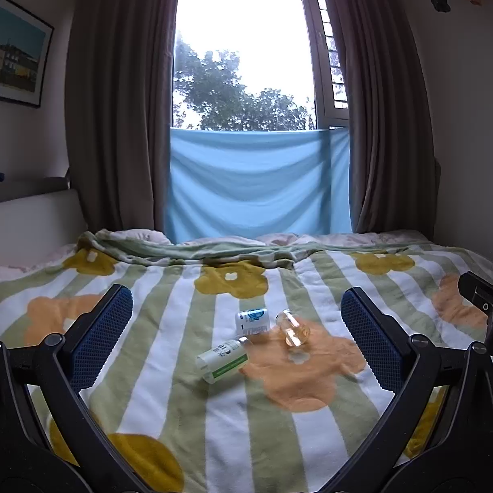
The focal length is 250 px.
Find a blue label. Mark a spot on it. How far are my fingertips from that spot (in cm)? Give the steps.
Where the fingertips would meet: at (237, 280), depth ~ 13.1 cm
Blue label: at (252, 321), depth ~ 53.3 cm
Forward = object depth - fingertip depth = 53.3 - 13.1 = 40.2 cm
Right of the fingertips ~ 3.4 cm
Down from the fingertips ~ 20.8 cm
Straight-line distance = sqrt(forward**2 + right**2 + down**2) = sqrt(40.2**2 + 3.4**2 + 20.8**2) = 45.4 cm
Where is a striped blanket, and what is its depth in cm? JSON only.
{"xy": [165, 332], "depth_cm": 55.1}
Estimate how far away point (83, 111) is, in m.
1.08
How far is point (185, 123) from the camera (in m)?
1.35
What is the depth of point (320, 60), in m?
1.26
